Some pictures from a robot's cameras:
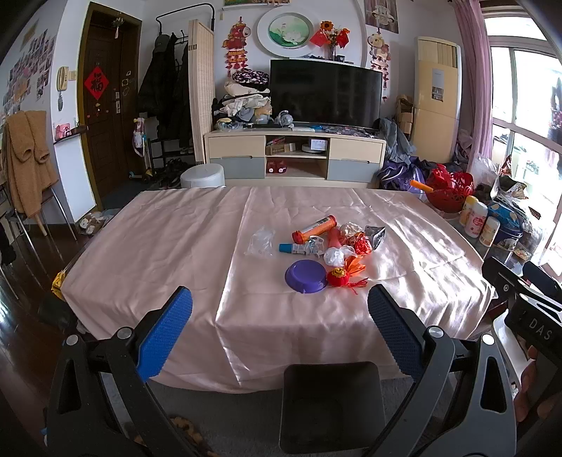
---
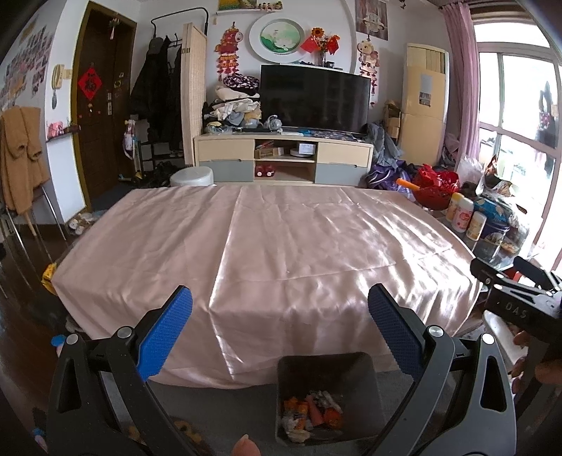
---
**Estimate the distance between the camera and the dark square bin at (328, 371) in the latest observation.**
38.8 cm

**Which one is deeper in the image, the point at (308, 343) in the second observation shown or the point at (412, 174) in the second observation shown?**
The point at (412, 174) in the second observation shown

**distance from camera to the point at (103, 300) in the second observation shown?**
26.5 cm

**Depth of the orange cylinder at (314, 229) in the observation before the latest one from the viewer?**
44.0 cm

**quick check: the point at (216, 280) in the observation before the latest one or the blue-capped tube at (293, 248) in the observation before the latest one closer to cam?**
The point at (216, 280) in the observation before the latest one

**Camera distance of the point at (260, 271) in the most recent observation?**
36.0 cm

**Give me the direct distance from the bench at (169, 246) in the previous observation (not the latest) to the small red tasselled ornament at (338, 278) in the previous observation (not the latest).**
35.1 cm

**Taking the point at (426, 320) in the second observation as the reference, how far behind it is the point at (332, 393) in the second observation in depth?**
7.8 cm

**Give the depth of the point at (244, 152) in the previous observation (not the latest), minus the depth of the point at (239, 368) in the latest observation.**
127.8 cm

